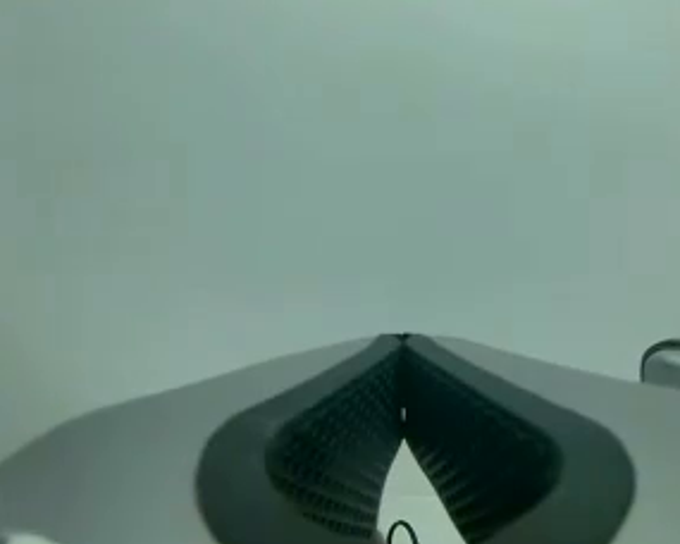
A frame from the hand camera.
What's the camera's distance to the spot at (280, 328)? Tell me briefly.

Approximately 525 mm.

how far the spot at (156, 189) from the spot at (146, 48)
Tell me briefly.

Roughly 265 mm in a straight line.

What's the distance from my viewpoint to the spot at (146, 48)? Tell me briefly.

Roughly 531 mm from the viewpoint.

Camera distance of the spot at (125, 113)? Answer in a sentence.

The depth is 536 mm.

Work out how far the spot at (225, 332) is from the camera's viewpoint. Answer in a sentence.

I'd estimate 531 mm.

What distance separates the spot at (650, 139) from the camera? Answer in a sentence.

The depth is 469 mm.

